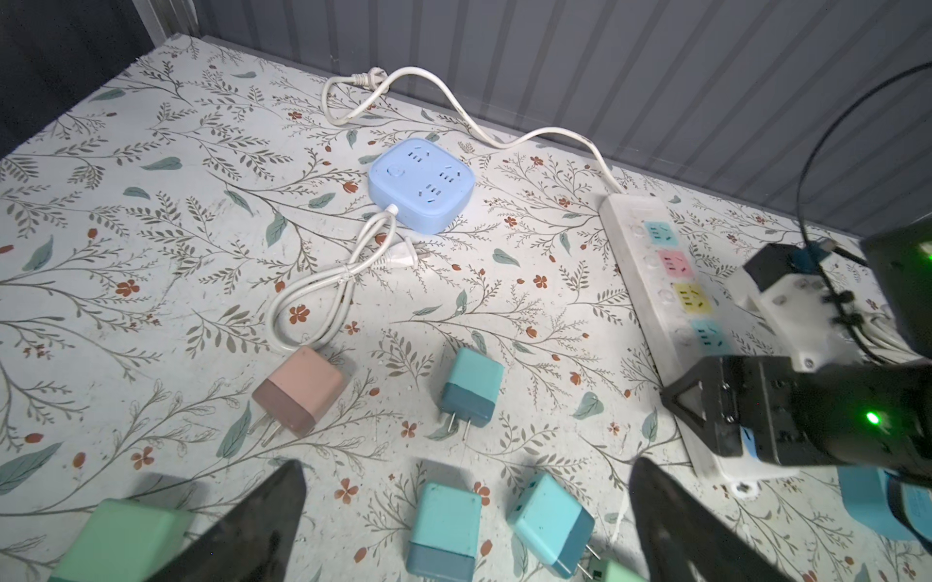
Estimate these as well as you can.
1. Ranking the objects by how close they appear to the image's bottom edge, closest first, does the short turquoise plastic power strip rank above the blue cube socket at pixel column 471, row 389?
no
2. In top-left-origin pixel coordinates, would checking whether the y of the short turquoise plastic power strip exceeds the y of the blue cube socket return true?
no
